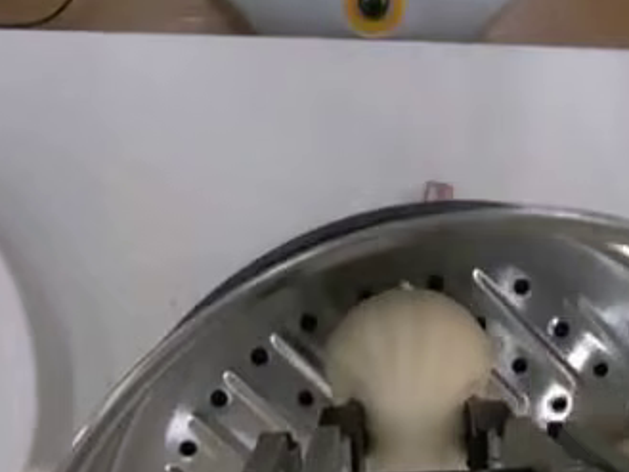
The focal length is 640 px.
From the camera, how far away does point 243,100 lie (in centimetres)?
39.4

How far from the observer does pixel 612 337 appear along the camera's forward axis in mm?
244

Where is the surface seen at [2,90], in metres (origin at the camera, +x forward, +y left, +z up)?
(0.390, 0.178, 0.083)

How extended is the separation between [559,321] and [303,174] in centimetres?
19.8

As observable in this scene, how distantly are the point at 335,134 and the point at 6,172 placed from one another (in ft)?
0.635

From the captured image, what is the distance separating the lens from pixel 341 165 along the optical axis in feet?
1.305

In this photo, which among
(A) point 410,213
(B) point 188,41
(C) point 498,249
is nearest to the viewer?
(A) point 410,213

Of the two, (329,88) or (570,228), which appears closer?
(570,228)

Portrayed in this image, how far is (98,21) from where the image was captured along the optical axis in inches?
46.43

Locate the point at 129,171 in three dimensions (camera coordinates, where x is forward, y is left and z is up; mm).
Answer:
(394, 109, 38)

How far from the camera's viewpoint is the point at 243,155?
39.6cm

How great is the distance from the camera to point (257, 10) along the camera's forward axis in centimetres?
96.7

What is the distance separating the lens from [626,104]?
0.400m

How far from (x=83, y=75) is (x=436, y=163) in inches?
8.54

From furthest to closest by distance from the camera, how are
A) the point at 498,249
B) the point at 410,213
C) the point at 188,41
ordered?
the point at 188,41 > the point at 498,249 > the point at 410,213

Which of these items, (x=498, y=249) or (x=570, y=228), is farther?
(x=498, y=249)

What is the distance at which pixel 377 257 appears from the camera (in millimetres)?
237

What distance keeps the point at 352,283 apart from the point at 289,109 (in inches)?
7.29

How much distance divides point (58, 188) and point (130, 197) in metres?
0.041

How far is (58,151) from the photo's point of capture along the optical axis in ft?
1.287

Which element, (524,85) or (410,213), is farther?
(524,85)

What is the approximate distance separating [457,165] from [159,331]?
0.697ft

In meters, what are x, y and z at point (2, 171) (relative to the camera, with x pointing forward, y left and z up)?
(0.392, 0.179, 0.037)
